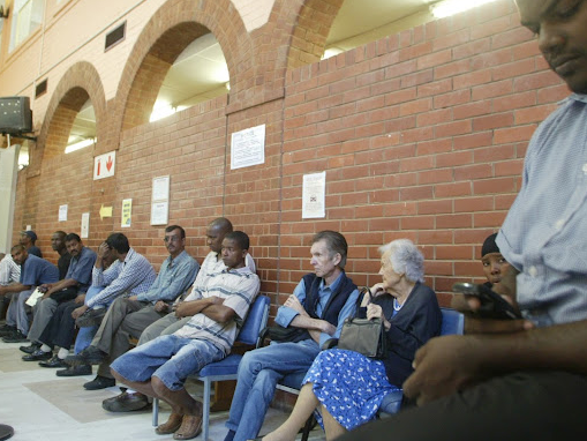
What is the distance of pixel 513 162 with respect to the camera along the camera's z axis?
9.33ft

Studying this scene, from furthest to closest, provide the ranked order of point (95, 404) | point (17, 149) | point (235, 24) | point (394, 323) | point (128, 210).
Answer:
point (17, 149) → point (128, 210) → point (235, 24) → point (95, 404) → point (394, 323)

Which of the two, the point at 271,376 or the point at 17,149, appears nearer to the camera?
the point at 271,376

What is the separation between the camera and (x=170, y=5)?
233 inches

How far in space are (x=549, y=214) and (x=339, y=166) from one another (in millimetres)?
2901

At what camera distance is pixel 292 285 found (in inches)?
158

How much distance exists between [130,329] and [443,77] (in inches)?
122

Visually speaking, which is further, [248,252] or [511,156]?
[248,252]

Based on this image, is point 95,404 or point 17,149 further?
point 17,149

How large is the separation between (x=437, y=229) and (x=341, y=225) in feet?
2.47

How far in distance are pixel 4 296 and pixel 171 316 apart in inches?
171

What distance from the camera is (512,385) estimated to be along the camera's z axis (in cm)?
65

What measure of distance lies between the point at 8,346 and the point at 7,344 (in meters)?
0.20

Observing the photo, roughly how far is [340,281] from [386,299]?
0.41m

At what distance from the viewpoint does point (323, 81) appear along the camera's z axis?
12.9 ft

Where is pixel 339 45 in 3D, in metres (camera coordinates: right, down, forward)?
(0.55, -2.10, 6.21)

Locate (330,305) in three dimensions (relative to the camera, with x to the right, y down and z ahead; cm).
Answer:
(22, 51, 317)

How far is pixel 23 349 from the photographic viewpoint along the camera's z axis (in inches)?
223

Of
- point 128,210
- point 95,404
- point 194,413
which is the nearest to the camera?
point 194,413

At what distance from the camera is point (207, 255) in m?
4.78

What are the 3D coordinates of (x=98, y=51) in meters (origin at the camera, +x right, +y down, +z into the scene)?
(-2.89, -2.50, 7.49)

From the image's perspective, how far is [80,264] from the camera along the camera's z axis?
5.95m

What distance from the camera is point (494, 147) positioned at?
9.64 ft
